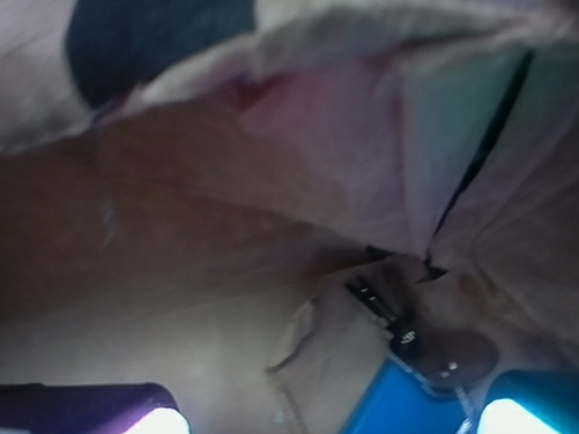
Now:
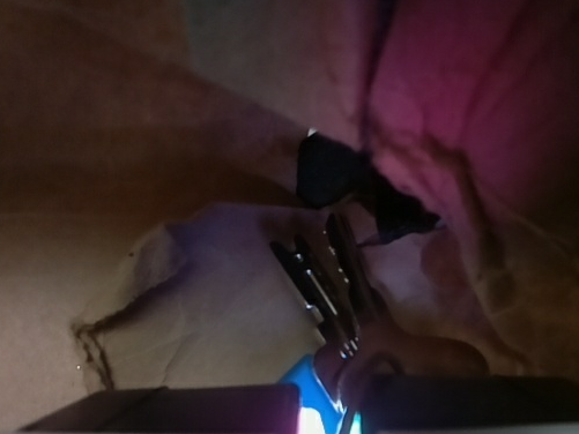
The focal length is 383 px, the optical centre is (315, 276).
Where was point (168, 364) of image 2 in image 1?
[319, 378]
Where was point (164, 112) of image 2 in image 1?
[274, 223]
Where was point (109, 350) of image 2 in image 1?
[286, 378]
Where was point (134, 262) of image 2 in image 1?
[295, 325]
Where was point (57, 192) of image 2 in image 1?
[221, 288]
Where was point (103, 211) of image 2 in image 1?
[252, 294]
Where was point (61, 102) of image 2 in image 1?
[212, 233]
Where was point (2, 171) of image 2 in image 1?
[184, 283]
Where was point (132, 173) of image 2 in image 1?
[262, 265]
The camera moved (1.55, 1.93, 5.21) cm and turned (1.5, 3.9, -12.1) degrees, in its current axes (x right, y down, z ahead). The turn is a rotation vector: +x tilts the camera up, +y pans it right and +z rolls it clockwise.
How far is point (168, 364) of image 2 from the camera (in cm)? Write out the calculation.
Same point in image 1: (319, 378)
Lens distortion: small
With the camera's turn undone = (319, 378) rotated by (-1.5, -3.9, 12.1) degrees = (270, 385)
Shift in x = 270 - 168 = 102 px
Pixels from centre = 270 - 315 = -45 px
Depth = (focal length · move right - pixels from centre · move ahead) / shift = (383 · 1.55 - (-45) · 5.21) / 102 = (593.65 - (-234.45)) / 102 = 828.1 / 102 = 8.1 cm
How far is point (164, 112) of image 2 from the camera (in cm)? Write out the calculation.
Same point in image 1: (274, 223)
Lens distortion: small
With the camera's turn undone = (274, 223) rotated by (-1.5, -3.9, 12.1) degrees = (259, 223)
Shift in y = 223 - 112 = 111 px
Pixels from centre = 223 - 276 = -53 px
Depth = (focal length · move down - pixels from centre · move ahead) / shift = (383 · 1.93 - (-53) · 5.21) / 111 = (739.19 - (-276.13)) / 111 = 1015.32 / 111 = 9.1 cm
